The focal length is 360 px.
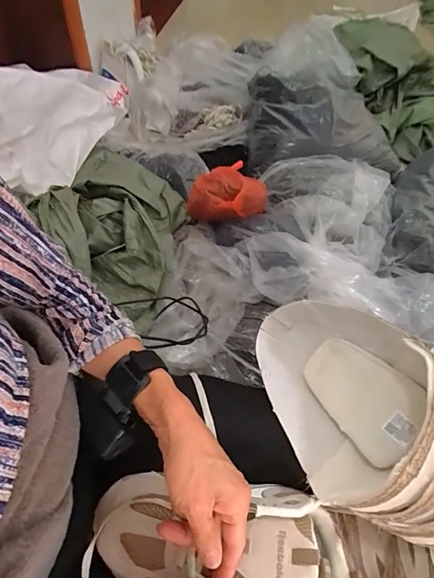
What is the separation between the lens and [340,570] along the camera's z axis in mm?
323

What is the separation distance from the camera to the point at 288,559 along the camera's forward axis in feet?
0.993

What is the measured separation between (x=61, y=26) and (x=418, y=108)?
4.527 ft

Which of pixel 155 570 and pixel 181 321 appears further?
pixel 181 321

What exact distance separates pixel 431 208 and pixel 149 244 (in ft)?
2.504

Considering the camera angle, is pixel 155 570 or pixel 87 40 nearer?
pixel 155 570

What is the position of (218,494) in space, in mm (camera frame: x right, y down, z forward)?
(1, 162, 279)

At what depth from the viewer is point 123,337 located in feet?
1.103

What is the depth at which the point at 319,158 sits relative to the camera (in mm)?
1068

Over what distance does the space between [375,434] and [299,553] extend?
132mm

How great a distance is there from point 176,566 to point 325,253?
53.3cm

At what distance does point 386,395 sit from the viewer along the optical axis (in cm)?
37.0

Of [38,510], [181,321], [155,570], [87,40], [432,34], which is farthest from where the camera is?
[432,34]

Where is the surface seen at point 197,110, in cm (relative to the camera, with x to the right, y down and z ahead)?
(-6.8, -63.1, 125.2)

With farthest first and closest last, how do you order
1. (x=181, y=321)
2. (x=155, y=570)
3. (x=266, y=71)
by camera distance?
(x=266, y=71)
(x=181, y=321)
(x=155, y=570)

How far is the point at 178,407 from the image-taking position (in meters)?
0.299

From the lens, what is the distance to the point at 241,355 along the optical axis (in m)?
0.701

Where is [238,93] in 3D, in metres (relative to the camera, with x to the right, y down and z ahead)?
(0.074, -0.681, 1.238)

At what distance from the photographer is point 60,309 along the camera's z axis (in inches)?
13.38

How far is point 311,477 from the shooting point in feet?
1.162

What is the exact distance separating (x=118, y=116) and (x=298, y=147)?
1.816 ft

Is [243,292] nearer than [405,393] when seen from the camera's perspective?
No

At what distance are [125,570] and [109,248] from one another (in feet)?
1.990
